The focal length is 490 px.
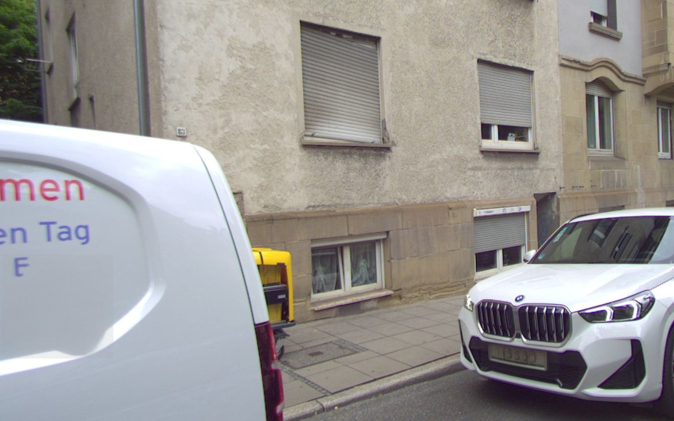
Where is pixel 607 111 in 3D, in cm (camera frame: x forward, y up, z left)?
(1273, 261, -748)

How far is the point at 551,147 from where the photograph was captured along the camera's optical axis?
1038cm

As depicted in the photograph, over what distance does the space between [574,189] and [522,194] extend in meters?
2.11

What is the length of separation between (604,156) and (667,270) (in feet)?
30.1

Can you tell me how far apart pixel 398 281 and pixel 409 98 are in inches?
115

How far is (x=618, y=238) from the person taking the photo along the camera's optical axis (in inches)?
219

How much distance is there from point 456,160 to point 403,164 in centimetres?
127

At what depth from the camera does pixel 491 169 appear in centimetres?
922

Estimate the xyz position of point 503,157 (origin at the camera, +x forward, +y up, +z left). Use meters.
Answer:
(9.41, 1.01, -3.34)

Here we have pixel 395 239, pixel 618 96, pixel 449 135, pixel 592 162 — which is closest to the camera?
pixel 395 239

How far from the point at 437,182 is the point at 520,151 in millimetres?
2446

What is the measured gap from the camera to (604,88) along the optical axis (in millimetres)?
12226

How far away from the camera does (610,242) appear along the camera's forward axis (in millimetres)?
5675

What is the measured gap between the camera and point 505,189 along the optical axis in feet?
31.0

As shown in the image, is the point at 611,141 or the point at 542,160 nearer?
the point at 542,160

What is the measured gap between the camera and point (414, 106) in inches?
321

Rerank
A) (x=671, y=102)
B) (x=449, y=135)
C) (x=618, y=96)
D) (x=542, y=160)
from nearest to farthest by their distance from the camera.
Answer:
(x=449, y=135) → (x=542, y=160) → (x=618, y=96) → (x=671, y=102)

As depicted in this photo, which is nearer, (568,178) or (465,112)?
(465,112)

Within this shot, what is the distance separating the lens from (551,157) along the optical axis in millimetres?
10351

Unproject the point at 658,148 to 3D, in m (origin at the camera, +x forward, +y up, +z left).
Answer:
(13.51, 1.76, -9.53)

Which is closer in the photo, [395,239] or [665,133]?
[395,239]

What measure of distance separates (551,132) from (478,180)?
2728 mm

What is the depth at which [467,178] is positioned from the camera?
8.87 meters
